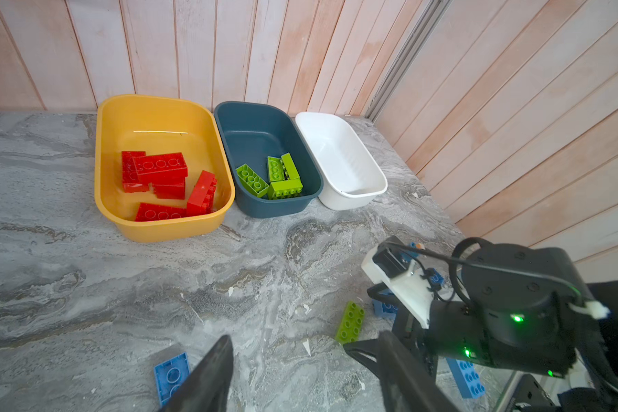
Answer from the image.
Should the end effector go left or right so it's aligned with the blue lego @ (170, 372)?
left
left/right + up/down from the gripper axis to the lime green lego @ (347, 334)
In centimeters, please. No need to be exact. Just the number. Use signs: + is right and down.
[6, 22]
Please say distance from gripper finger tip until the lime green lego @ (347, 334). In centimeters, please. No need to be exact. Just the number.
29
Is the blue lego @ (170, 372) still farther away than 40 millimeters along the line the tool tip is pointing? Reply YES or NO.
YES
